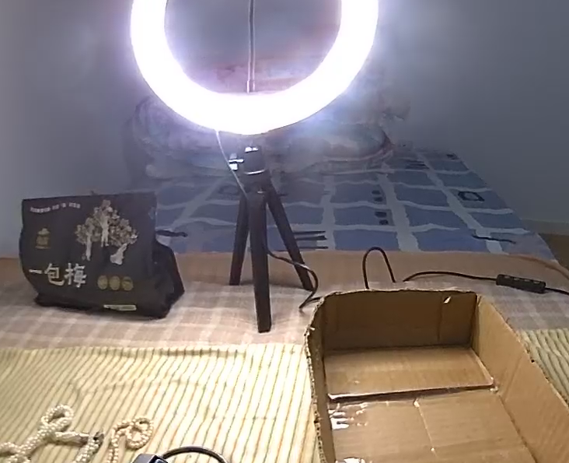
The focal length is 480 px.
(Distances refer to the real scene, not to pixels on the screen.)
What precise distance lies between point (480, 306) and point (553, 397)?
150 mm

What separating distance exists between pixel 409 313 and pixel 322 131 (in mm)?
892

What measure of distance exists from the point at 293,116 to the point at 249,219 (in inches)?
5.00

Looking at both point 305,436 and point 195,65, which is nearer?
point 305,436

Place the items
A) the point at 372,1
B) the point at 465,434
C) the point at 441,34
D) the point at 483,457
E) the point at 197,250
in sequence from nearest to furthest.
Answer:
the point at 483,457
the point at 465,434
the point at 372,1
the point at 197,250
the point at 441,34

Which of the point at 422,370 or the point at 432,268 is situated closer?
the point at 422,370

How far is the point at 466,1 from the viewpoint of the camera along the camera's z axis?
1.534m

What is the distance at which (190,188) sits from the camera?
1.219 meters

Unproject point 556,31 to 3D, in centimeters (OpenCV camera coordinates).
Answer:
(97.3, -81.4, 150.1)

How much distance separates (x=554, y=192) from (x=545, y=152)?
179 mm

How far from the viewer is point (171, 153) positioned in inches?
51.84

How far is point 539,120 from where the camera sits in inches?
64.45

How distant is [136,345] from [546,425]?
421 mm

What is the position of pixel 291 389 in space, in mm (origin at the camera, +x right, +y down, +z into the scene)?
(4, 143, 421)

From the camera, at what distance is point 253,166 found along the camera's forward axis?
548mm

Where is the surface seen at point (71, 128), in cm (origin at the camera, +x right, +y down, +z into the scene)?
(-51.6, -26.2, 105.6)

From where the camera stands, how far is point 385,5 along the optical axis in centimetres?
159.2

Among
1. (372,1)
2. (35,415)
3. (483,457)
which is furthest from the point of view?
(372,1)

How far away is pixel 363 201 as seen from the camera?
3.505 ft

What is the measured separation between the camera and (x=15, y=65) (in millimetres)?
811

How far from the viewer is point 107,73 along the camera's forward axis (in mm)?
1204

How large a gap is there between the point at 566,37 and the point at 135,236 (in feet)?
5.639

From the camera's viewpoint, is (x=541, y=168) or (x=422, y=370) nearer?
(x=422, y=370)
